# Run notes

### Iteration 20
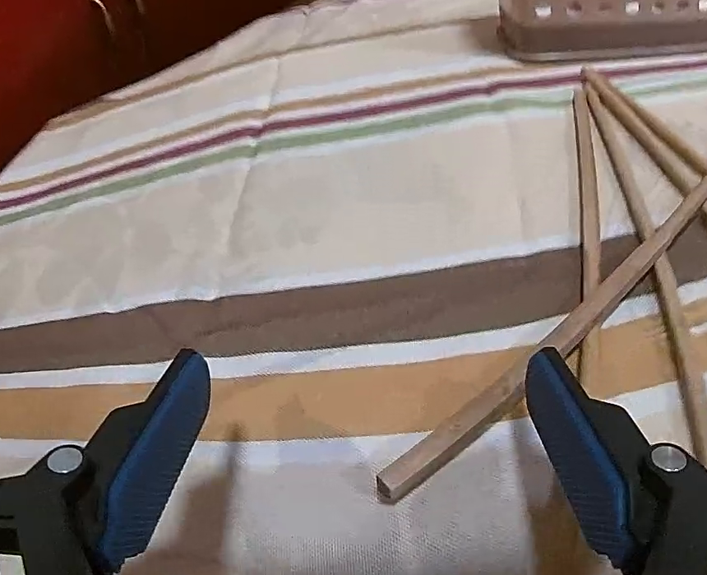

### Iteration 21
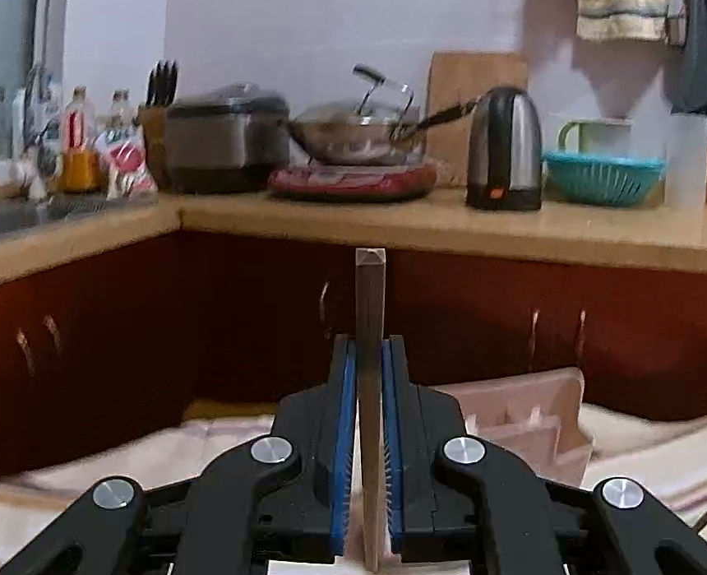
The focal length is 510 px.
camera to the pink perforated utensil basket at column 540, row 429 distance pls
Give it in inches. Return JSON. {"result_in": 12.9}
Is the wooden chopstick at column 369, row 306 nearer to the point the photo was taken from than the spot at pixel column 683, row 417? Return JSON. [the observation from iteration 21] {"result": true}
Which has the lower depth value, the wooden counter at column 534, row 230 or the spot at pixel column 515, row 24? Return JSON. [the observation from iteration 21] {"result": "wooden counter at column 534, row 230"}
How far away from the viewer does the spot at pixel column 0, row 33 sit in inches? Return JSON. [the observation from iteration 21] {"result_in": 42.3}
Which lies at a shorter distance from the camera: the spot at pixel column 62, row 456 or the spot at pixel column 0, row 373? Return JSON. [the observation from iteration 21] {"result": "spot at pixel column 0, row 373"}
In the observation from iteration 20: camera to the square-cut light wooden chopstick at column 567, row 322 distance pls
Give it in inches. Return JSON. {"result_in": 5.7}
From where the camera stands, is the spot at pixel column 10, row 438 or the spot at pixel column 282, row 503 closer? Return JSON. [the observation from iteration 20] {"result": "spot at pixel column 282, row 503"}
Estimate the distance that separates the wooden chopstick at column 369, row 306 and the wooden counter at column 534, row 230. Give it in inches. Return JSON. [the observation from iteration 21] {"result_in": 26.9}
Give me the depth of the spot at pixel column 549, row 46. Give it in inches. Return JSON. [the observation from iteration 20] {"result_in": 10.1}
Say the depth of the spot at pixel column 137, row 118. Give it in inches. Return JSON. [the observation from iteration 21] {"result_in": 47.3}
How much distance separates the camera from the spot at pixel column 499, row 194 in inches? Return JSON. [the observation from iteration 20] {"result_in": 7.7}
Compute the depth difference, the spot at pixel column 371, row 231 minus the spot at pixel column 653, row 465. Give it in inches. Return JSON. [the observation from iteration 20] {"result_in": 5.0}
